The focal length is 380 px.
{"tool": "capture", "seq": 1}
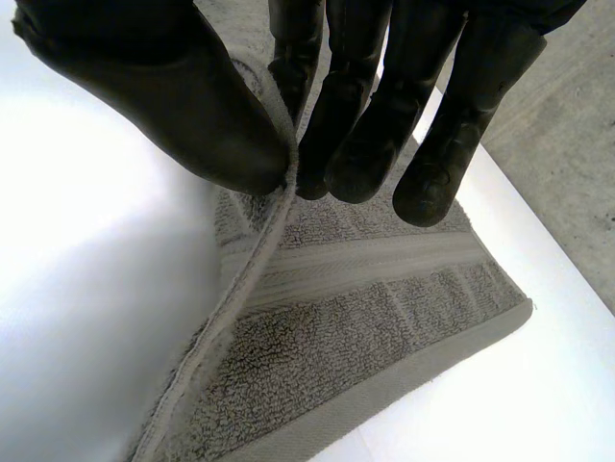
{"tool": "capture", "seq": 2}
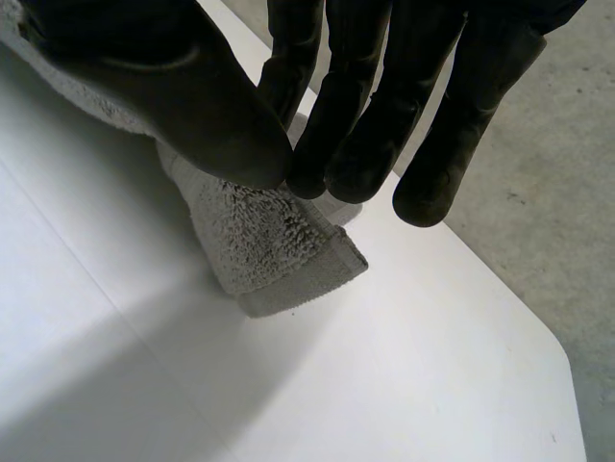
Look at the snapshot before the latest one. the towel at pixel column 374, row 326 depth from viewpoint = 0.237 m
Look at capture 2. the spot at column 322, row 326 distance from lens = 0.297 m
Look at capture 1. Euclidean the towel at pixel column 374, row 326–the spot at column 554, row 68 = 0.568 m
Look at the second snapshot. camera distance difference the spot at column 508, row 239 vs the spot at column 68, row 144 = 0.348 m
